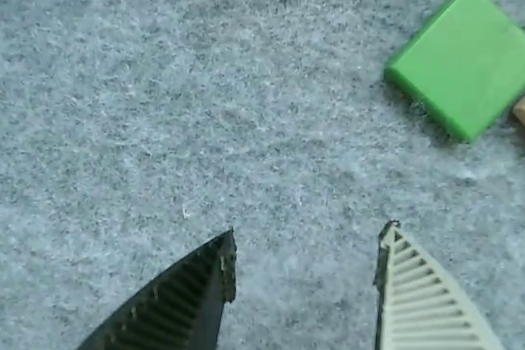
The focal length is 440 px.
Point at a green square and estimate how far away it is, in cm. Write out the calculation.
Location: (469, 61)
Endpoints: (426, 107), (510, 19)
Size in pixels = sqrt((510 - 426)**2 + (107 - 19)**2) = 122 px
Actual size ~ 3.5 cm
Depth = focal length * actual size / size in pixels = 440 * 3.5 / 122 = 12.6 cm
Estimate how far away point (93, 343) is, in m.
0.084
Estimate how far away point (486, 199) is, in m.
0.146
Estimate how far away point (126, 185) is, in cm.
15.1
